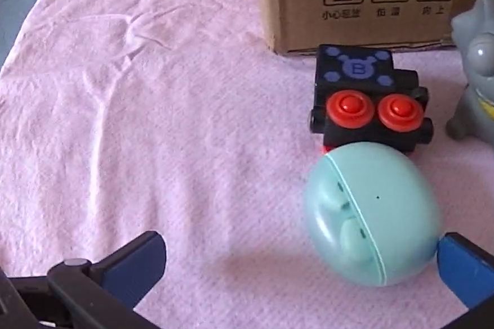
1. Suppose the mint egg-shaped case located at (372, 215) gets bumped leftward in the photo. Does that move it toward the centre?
yes
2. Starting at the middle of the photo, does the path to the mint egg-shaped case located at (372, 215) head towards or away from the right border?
towards
